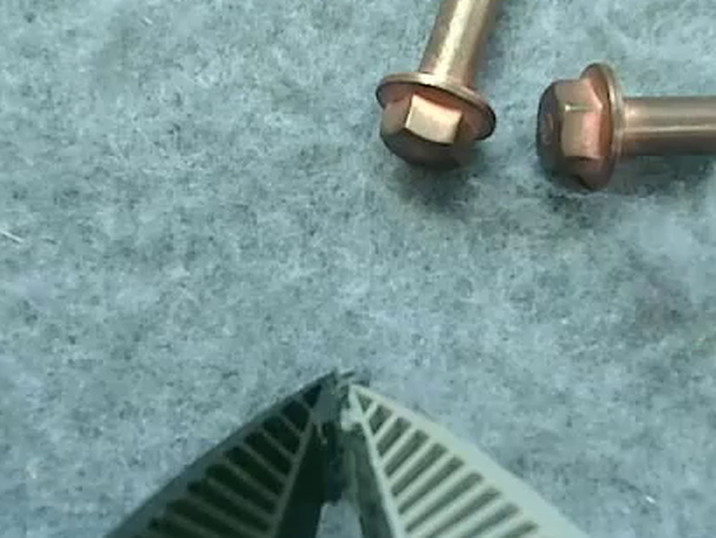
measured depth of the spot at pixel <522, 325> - 13.6 cm
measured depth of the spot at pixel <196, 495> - 10.1 cm
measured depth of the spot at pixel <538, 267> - 13.7 cm
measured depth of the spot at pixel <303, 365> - 13.7 cm
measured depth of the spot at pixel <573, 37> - 14.1 cm
